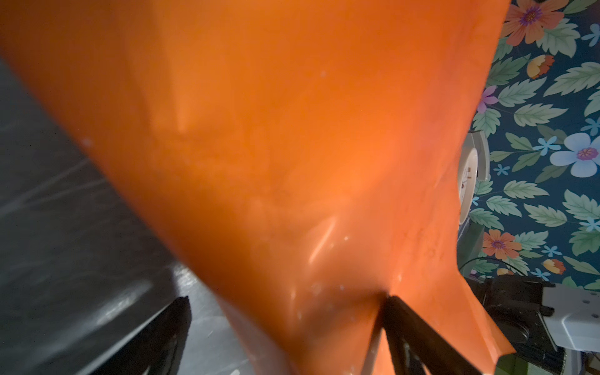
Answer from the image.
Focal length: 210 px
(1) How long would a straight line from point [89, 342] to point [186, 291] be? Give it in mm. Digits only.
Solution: 35
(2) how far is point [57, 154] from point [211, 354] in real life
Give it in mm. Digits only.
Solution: 110
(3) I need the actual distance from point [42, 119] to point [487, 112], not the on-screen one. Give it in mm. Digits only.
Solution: 712
